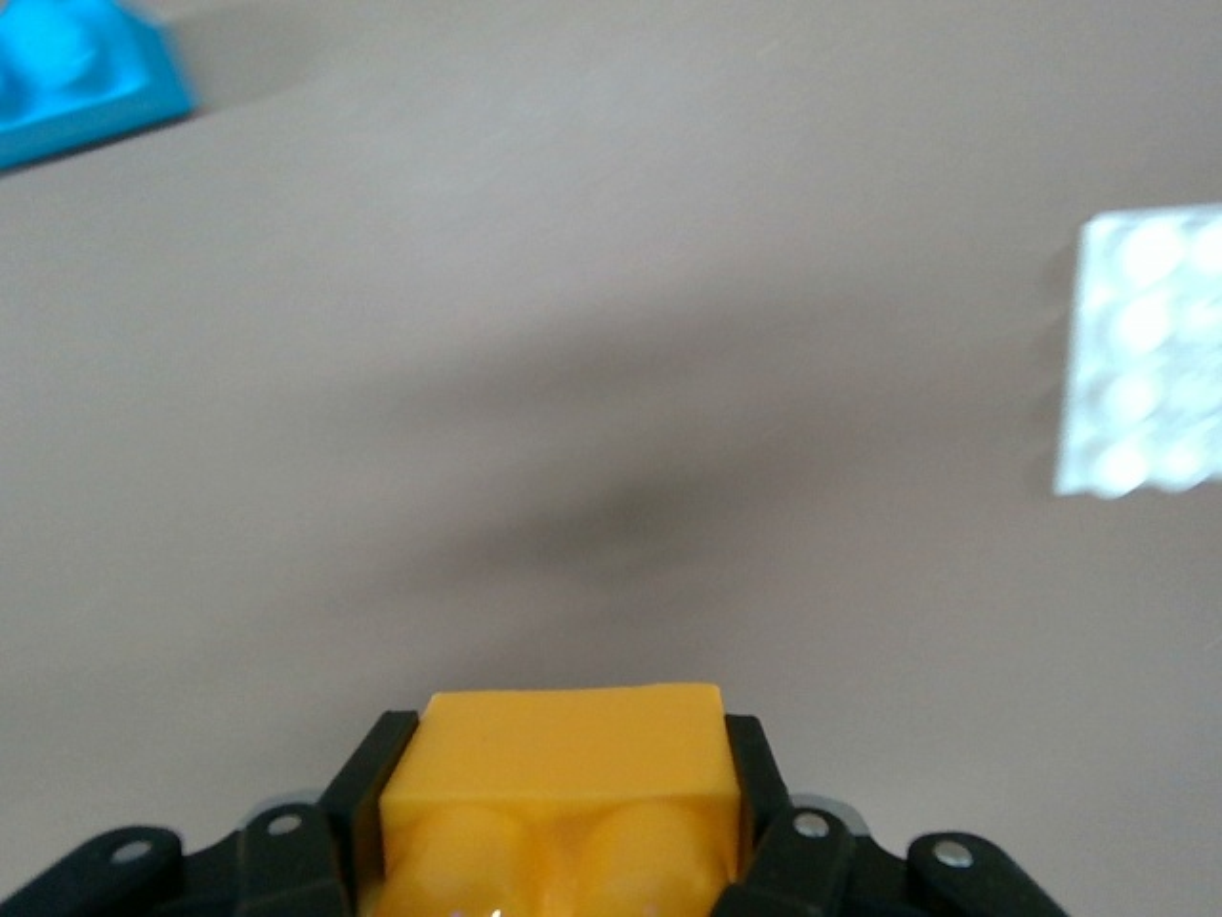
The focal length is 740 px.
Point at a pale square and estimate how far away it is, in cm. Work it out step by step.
Position in the image: (1142, 354)
Endpoints: (1137, 211), (1137, 488)
Size in pixels = 488 - 211 = 277 px
Physical size: about 12.6 cm
Depth = focal length * physical size / size in pixels = 740 * 12.6 / 277 = 33.7 cm
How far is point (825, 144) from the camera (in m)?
0.308
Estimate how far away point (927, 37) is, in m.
0.298
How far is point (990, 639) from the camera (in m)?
0.383
